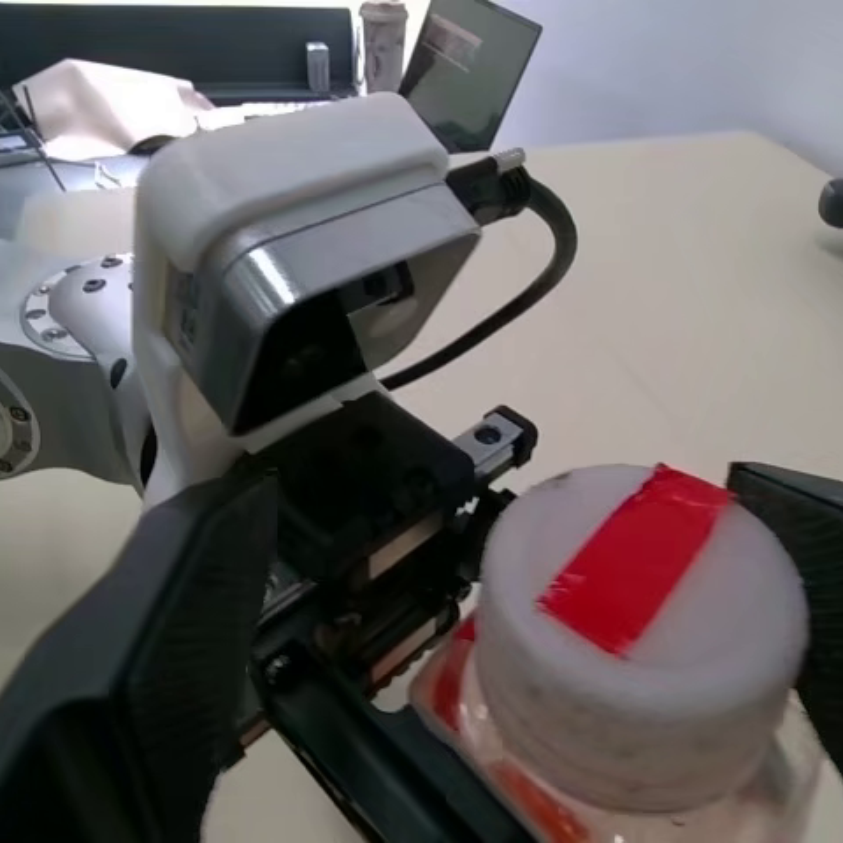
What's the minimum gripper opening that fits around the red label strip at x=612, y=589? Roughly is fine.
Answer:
1 centimeter.
